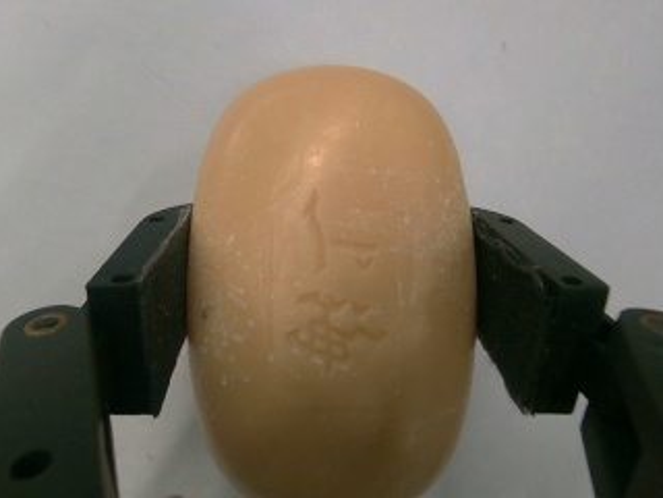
Give me the difference in range between the spot at pixel (40, 148) and the spot at pixel (148, 308), the first being farther. Reply in plain English.
by 61 millimeters

Is distance camera to the spot at pixel (514, 52) smaller than 80 millimeters? (Y/N)
N

If I'm looking through this camera, how far away is the spot at pixel (301, 335)? Reply in plain English.
Approximately 78 millimeters.

I want to know how far the spot at pixel (347, 227) is from the camera. Reply in plain English.
81 millimeters.

